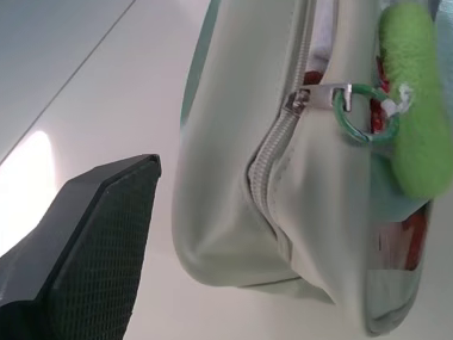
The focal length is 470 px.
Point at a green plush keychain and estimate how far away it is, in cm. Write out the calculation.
Position in the image: (416, 53)
Edge pixels: (409, 3), (427, 198)
Apparent span = sqrt((427 - 409)^2 + (198 - 3)^2) = 196 px
True span: about 6.6 cm
Distance = focal length * true span / apparent span = 470 * 6.6 / 196 = 15.8 cm
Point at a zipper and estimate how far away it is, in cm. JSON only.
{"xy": [277, 141], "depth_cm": 13.4}
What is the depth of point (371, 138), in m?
0.123
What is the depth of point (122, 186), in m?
0.081
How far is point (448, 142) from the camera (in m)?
0.150
